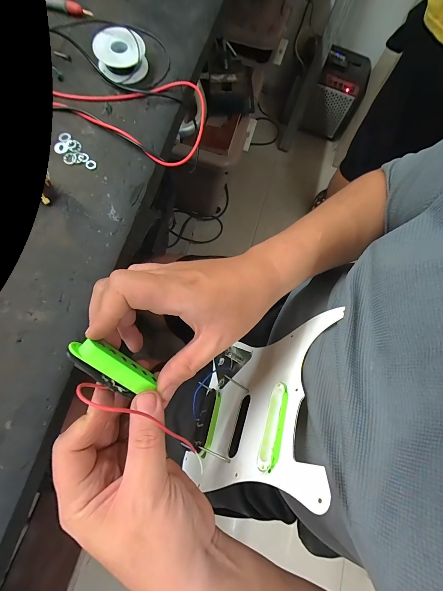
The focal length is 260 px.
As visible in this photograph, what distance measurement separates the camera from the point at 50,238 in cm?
27.4

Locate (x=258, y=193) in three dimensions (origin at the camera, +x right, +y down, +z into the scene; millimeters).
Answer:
(176, -491, 1236)

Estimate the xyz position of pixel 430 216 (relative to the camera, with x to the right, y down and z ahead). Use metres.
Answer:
(0.185, -0.070, 0.228)

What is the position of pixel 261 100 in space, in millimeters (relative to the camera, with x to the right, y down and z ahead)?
(190, -939, 1233)

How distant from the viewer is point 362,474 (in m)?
0.206

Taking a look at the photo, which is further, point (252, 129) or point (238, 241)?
point (238, 241)

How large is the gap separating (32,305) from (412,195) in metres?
0.403

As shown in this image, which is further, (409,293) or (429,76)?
(429,76)

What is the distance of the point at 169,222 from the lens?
42.28 inches

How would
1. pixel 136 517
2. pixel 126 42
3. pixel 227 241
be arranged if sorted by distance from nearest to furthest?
pixel 136 517
pixel 126 42
pixel 227 241

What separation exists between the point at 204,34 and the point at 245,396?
494mm

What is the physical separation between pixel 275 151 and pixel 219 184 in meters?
0.449

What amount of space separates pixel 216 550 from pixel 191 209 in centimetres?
107.7

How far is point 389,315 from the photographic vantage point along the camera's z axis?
0.730 ft

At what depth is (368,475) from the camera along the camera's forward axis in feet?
0.671

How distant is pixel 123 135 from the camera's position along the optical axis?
0.305m

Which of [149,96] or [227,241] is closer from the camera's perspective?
[149,96]

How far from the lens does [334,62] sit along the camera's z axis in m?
1.060

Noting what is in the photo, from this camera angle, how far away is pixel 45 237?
10.76 inches

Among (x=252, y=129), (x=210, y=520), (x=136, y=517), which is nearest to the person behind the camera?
(x=136, y=517)

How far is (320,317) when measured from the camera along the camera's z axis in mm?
295

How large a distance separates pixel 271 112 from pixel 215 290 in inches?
55.98

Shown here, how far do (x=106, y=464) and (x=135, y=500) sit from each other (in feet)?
0.130
